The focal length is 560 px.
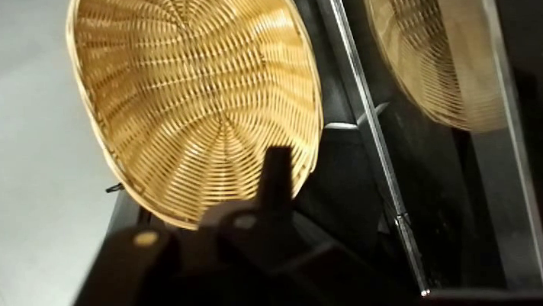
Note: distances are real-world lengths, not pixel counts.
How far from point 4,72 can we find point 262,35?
1.11m

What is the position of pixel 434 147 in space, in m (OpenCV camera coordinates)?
(0.127, -0.004, 0.425)

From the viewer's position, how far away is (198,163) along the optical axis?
475mm

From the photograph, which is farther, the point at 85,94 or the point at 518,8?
the point at 85,94

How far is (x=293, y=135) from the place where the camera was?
45.0cm

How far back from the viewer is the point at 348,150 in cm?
46.7

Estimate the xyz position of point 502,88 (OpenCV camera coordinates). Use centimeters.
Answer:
(6.3, -1.7, 14.5)

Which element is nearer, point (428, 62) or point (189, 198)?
point (428, 62)

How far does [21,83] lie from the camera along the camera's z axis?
1.38 m

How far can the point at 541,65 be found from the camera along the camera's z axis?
145 millimetres

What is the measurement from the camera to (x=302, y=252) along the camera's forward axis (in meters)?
0.10

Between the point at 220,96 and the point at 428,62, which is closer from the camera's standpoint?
the point at 428,62

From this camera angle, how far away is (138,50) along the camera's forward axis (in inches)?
17.25

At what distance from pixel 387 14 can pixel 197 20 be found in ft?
0.48

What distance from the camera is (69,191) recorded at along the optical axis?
4.900ft

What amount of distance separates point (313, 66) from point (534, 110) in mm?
261

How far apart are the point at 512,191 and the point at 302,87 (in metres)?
0.27

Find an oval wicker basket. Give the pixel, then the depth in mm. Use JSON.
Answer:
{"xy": [193, 75], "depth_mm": 457}
